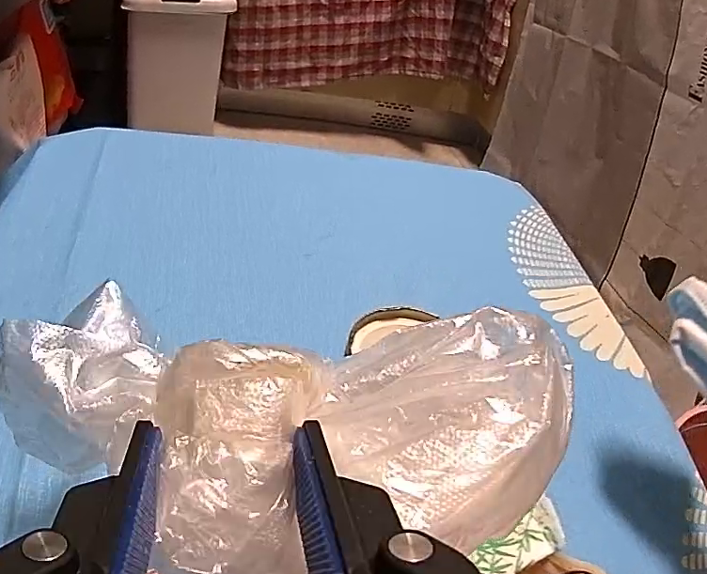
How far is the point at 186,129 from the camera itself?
1.023 metres

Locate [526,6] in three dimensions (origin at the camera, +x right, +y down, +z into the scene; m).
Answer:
(0.391, -0.582, 1.090)

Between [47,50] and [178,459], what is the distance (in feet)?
2.555

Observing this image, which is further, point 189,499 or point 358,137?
point 358,137

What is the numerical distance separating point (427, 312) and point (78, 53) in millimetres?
988

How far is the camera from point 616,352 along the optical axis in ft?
1.284

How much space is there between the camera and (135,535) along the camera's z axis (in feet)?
0.260

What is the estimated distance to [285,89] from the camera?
1266 mm

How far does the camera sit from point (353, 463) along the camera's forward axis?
120mm

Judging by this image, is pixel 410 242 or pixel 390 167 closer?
pixel 410 242

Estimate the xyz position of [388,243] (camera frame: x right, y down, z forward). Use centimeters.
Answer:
(2.6, -3.2, 42.9)

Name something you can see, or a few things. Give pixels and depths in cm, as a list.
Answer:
- table (276,207): 43.2 cm
- white bin (178,51): 90.3 cm

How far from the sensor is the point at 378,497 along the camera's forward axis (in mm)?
93

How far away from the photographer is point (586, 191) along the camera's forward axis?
0.890 m

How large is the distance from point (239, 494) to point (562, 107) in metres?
1.018

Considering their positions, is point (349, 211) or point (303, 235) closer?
point (303, 235)

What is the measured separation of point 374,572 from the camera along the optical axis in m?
0.076

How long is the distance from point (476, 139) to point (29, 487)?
1.372m
